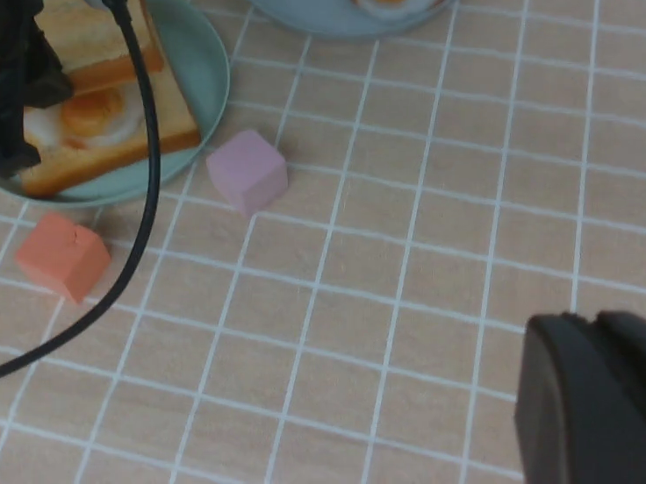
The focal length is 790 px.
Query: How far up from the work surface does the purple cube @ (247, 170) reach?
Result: Its top is 3.5 cm up.
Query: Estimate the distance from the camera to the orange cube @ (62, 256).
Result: It's roughly 45.1 cm from the lens.
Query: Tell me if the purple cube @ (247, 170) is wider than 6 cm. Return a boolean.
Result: false
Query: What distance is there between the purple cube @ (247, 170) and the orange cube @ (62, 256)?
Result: About 11.7 cm apart.
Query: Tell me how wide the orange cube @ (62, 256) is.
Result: My estimate is 4.8 cm.
